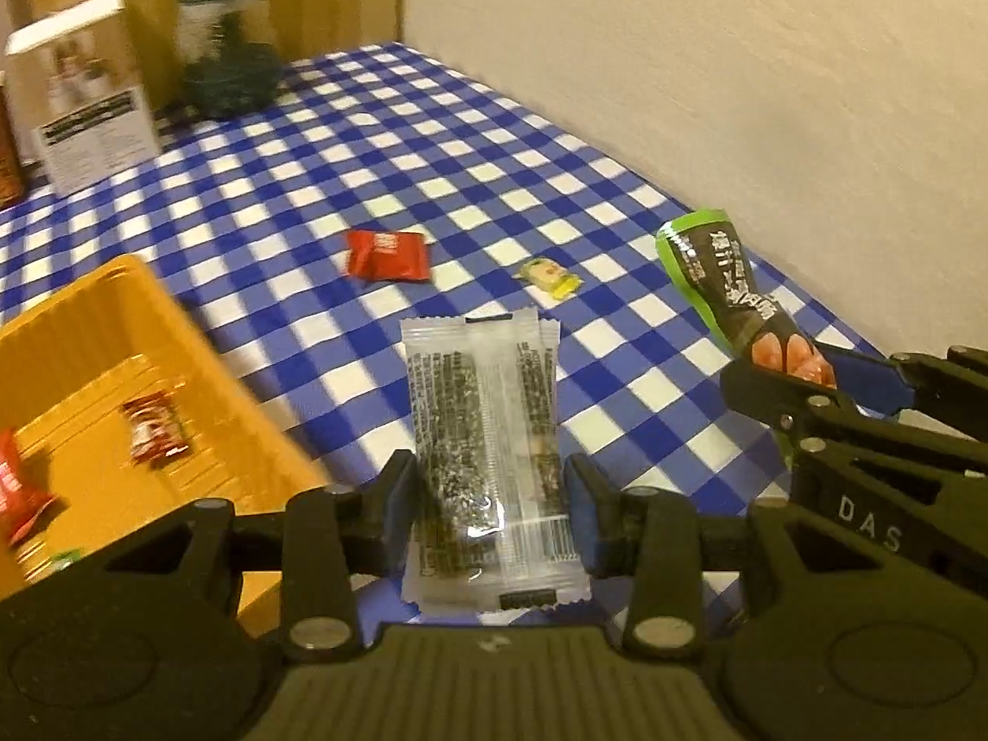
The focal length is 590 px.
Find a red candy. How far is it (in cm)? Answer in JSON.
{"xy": [379, 256], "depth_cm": 42.7}
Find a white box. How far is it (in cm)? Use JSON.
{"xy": [73, 75], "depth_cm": 44.5}
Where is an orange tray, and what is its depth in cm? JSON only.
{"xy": [56, 373], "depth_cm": 32.8}
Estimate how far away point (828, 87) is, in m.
0.368
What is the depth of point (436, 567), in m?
0.141
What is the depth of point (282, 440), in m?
0.262
